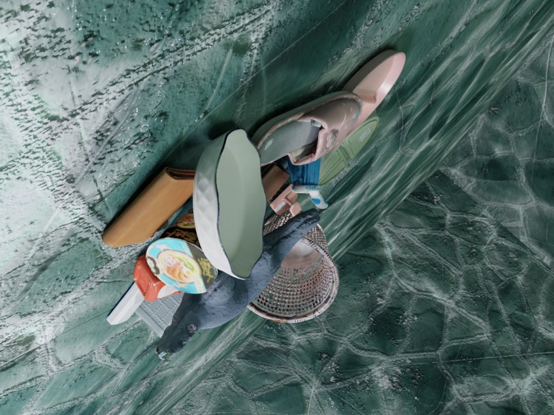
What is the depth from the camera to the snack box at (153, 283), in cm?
97.5
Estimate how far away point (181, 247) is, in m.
0.841
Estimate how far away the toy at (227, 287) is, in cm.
97.1
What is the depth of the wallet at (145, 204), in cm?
80.4
